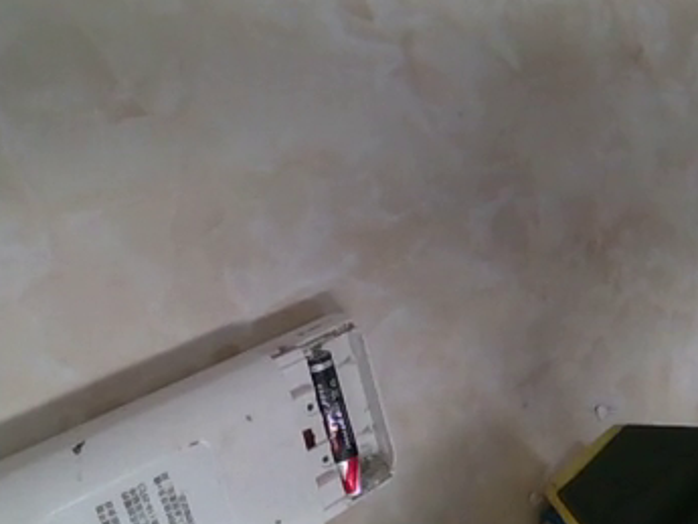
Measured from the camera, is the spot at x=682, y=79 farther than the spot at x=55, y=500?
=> yes
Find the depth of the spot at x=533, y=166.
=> roughly 30.1 centimeters
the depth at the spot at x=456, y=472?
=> roughly 26.9 centimeters
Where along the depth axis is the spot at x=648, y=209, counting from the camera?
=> roughly 34.9 centimeters
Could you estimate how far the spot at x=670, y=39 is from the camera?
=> roughly 36.5 centimeters
